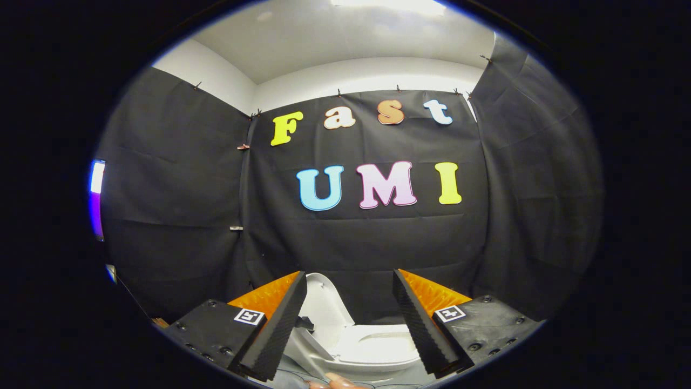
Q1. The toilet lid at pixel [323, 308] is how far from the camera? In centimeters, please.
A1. About 55.6 centimeters

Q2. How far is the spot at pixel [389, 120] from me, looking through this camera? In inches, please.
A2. About 50.1 inches

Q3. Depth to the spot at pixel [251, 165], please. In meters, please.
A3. About 1.201 meters

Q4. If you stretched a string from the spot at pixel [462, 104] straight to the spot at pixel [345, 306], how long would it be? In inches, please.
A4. About 86.7 inches

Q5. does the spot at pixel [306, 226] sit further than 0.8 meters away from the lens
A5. Yes

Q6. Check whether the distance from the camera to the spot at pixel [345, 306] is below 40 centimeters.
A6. No

